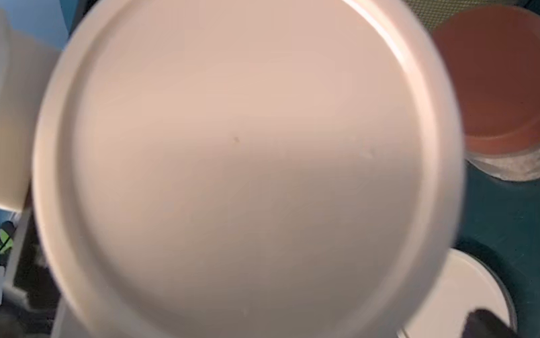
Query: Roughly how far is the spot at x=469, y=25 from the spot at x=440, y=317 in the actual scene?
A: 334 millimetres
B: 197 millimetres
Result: B
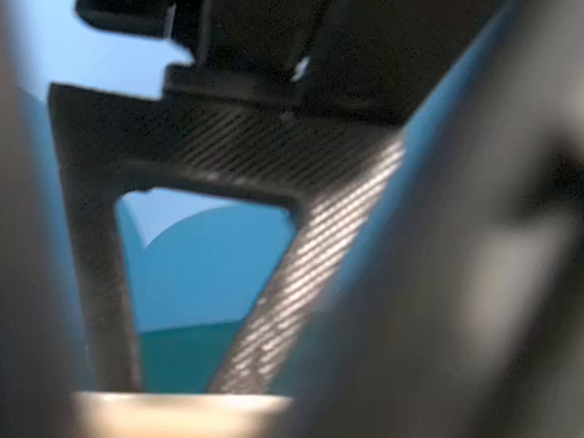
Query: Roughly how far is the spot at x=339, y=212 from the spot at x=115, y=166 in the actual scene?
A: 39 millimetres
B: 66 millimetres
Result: A
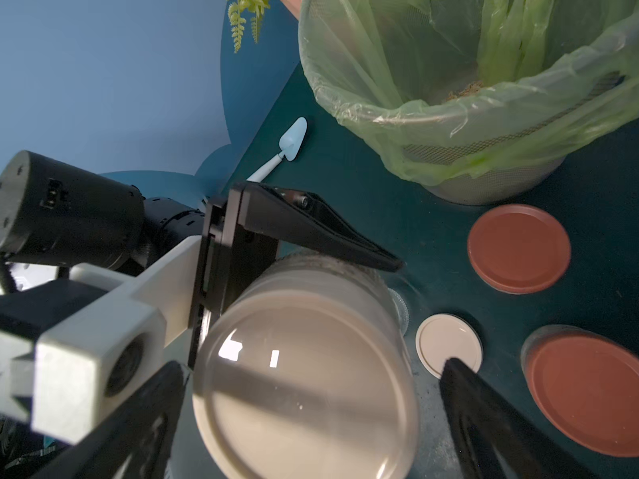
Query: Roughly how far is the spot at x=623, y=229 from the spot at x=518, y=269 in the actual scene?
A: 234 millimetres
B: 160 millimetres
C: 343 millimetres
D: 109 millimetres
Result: B
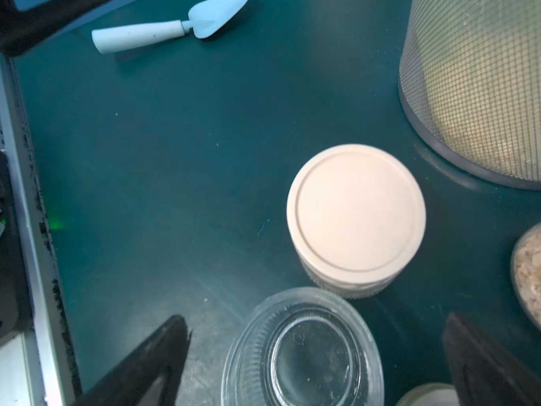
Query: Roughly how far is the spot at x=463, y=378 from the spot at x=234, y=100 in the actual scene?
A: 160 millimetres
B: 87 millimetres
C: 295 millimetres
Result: C
